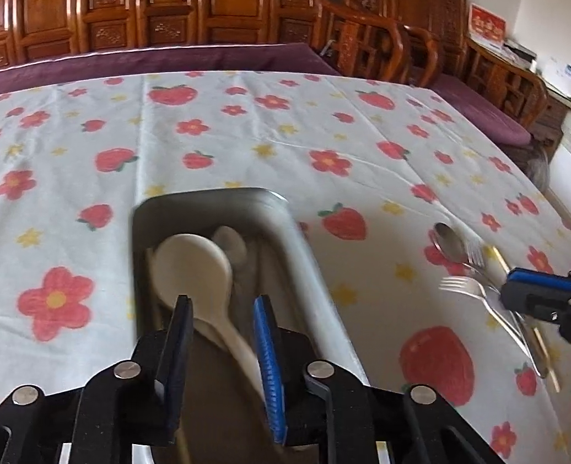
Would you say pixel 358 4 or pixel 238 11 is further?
pixel 358 4

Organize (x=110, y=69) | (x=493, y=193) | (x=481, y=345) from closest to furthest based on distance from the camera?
(x=481, y=345) < (x=493, y=193) < (x=110, y=69)

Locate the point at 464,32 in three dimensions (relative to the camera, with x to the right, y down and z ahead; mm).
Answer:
(958, -968, 1325)

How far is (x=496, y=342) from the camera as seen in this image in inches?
10.78

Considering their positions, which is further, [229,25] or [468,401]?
[229,25]

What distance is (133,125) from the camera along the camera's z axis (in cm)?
41.0

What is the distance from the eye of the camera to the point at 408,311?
0.932 feet

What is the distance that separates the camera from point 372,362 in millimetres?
244

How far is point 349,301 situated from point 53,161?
367mm

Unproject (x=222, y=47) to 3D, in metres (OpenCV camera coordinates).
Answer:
(-0.195, -0.641, 1.037)

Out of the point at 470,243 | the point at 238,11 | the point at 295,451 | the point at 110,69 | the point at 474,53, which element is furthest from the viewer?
the point at 474,53

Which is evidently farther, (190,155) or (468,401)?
(190,155)

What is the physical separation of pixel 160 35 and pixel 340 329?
3.960 ft

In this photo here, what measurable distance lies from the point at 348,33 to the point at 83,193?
981mm

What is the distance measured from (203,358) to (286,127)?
0.346 m

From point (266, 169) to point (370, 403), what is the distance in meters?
0.334

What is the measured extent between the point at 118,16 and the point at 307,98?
0.880 metres

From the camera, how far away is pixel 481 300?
30.8 cm

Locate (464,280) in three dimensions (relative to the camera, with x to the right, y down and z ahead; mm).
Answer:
(192, 51, 322)

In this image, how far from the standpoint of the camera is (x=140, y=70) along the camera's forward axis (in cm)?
81.9

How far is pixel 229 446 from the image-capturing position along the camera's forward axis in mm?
182

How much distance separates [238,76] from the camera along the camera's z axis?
58.4 centimetres

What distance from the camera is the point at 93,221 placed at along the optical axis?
284 millimetres
